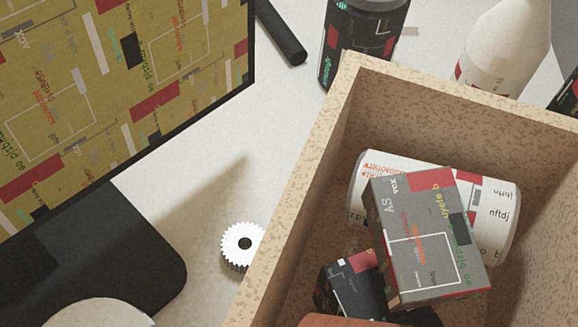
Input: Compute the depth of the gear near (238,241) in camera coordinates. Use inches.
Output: 18.0 in
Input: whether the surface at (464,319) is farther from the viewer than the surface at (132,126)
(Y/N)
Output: Y
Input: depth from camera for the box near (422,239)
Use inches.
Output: 12.4 in
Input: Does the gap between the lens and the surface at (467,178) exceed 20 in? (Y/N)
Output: N
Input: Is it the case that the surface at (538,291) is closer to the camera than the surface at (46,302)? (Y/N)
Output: Y
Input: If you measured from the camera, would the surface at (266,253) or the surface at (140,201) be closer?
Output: The surface at (266,253)
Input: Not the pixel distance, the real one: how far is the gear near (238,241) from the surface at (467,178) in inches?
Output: 8.2 in
